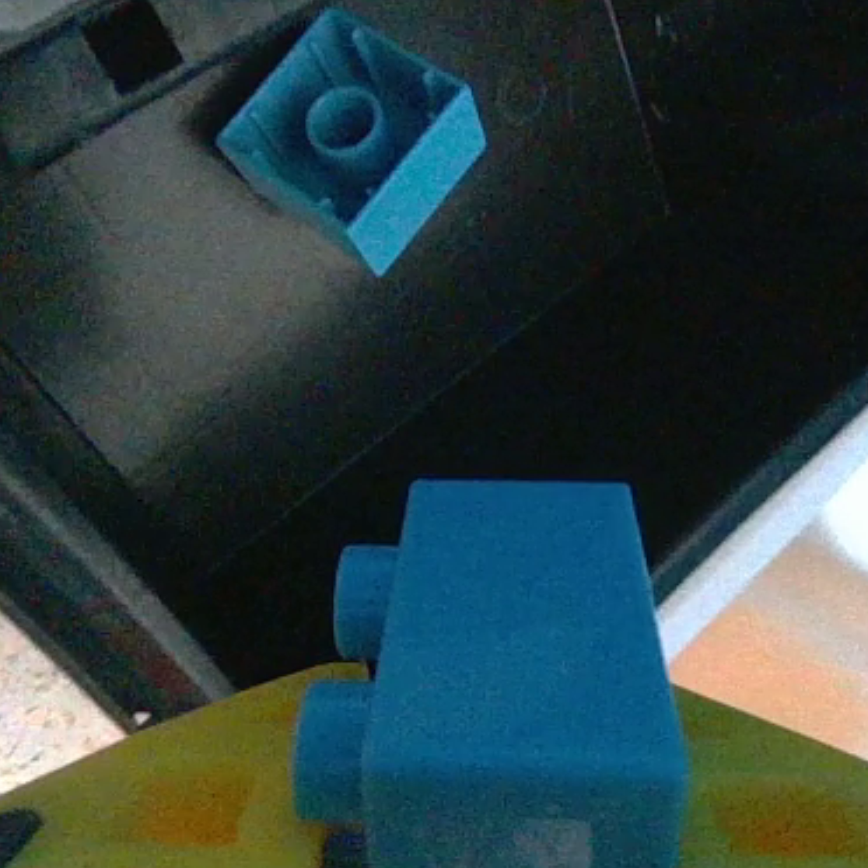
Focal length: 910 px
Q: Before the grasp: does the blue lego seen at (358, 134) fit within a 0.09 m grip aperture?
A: yes
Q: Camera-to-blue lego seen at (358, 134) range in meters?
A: 0.160
